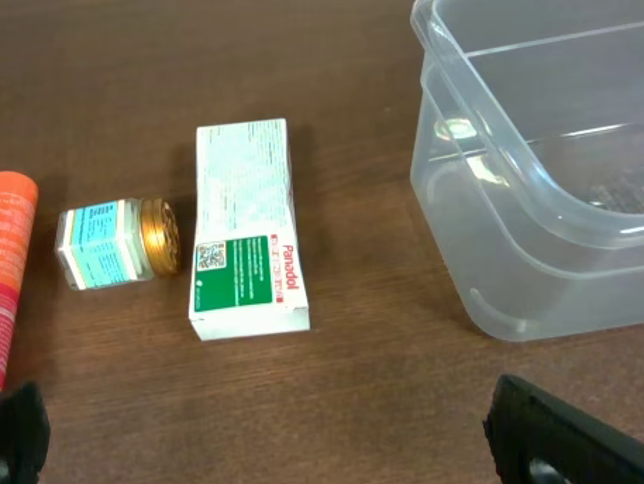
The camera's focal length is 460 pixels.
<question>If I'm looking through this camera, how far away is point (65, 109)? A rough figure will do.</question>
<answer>31 cm</answer>
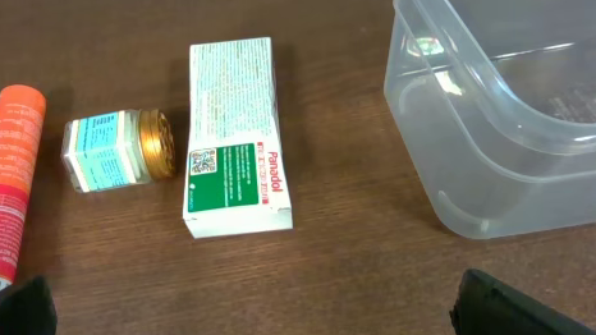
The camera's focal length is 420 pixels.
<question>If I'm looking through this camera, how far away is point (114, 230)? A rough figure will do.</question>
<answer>22 cm</answer>
